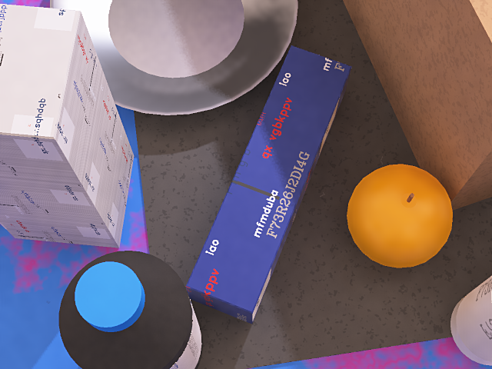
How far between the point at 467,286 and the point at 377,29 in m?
0.187

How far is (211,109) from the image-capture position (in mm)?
557

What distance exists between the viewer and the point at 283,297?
50.9 centimetres

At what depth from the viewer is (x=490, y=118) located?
0.410 metres

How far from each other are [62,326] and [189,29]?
0.273 m

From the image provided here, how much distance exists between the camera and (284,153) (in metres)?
0.503

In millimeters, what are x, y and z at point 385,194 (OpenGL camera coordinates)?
(86, -6, -470)

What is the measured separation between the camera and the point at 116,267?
0.348 metres

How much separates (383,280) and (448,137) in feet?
0.352

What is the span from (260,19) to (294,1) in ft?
0.095

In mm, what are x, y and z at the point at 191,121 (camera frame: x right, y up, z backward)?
(-40, 46, -554)

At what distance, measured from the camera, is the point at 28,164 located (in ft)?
1.255

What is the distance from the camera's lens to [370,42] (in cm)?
55.7

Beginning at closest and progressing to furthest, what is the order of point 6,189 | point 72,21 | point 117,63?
point 72,21, point 6,189, point 117,63

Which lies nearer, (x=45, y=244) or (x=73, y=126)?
(x=73, y=126)

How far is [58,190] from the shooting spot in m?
0.416

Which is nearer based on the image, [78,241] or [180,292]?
[180,292]
